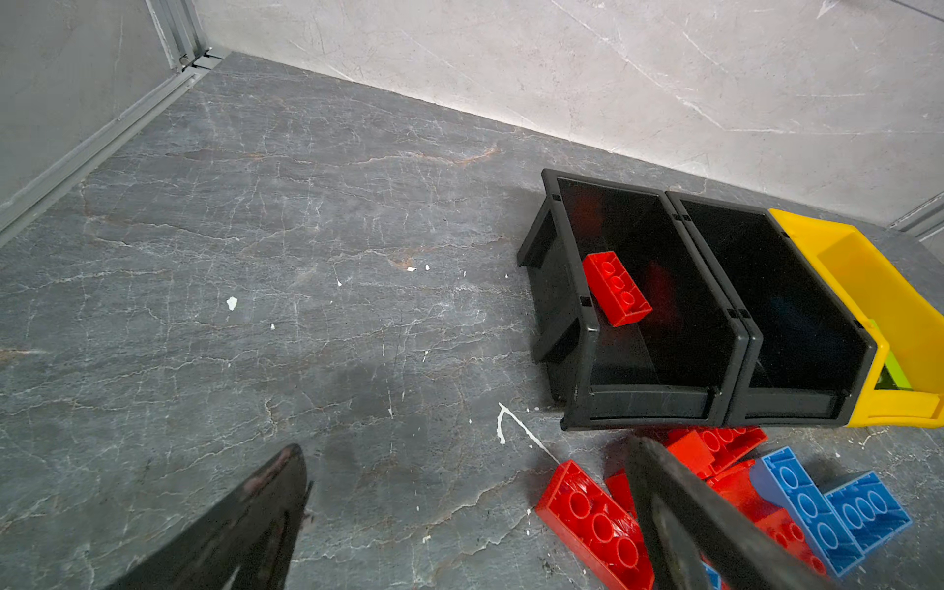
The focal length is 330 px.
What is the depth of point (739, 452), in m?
0.237
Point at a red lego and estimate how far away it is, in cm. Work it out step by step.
Position in the image: (614, 289)
Opposite edges: (589, 254), (635, 321)
Size in pixels = sqrt((635 - 589)**2 + (321 - 254)**2) = 81 px
True size ~ 6.7 cm
Distance from the camera = focal length * true size / size in pixels = 330 * 6.7 / 81 = 27.3 cm
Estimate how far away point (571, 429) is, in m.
0.213
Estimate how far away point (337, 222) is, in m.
0.297
